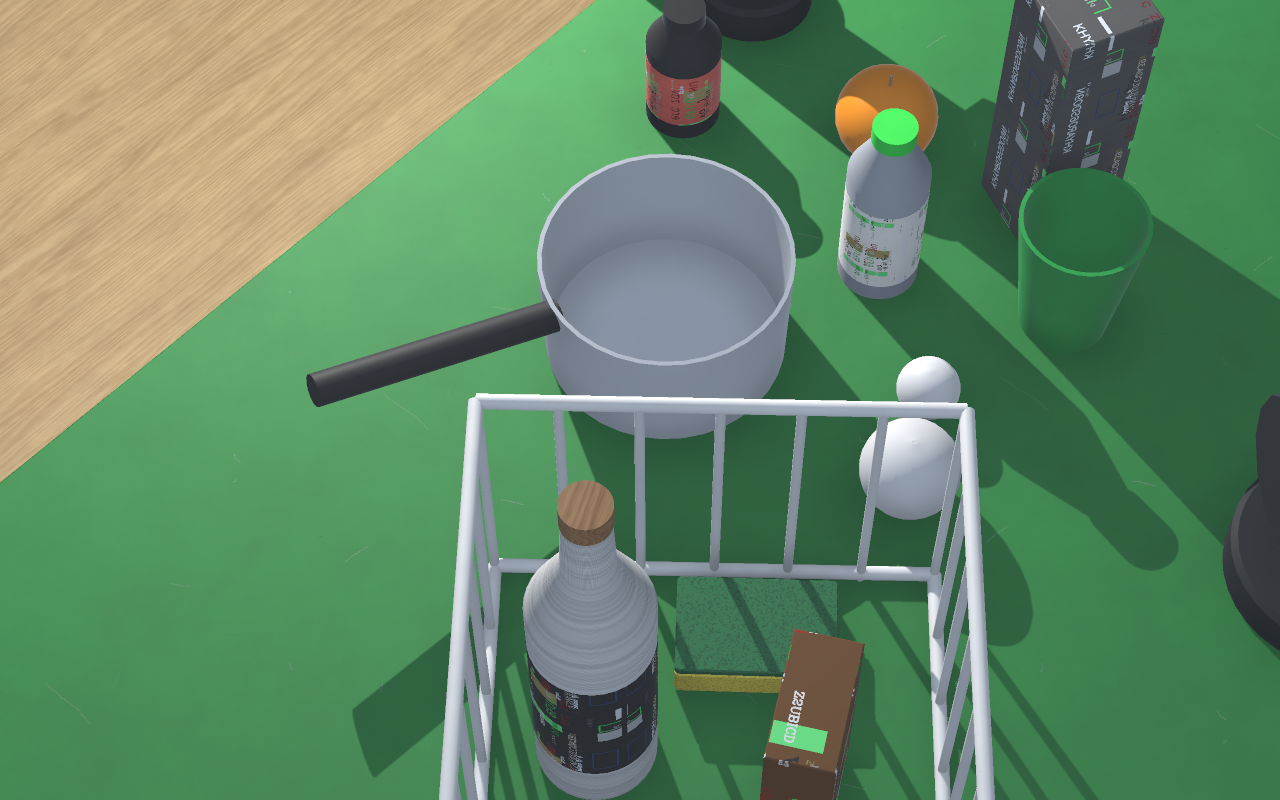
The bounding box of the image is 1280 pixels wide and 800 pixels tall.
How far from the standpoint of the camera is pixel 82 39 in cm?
294.3

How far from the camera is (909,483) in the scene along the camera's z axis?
1.603m

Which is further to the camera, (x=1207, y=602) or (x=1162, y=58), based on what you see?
(x=1162, y=58)

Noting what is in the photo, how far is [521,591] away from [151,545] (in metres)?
0.246

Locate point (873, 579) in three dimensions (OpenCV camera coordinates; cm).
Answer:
(15.1, 11.6, 162.3)

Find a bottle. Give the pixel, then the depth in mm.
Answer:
(683,70), 1756 mm

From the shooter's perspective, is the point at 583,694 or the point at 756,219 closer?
the point at 583,694

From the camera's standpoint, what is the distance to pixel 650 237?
1.766m

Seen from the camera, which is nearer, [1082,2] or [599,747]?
[599,747]

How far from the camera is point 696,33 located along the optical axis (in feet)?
5.729

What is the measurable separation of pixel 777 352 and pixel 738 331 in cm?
5.6

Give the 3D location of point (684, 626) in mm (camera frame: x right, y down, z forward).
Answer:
(28, 142, 1578)

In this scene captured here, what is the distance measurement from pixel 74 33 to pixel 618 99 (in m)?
1.300

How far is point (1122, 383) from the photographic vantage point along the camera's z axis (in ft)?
5.604

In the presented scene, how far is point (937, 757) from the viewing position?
1.553m

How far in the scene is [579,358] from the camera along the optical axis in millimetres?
1639

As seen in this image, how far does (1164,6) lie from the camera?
1885 mm

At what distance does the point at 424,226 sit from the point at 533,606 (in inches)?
18.17
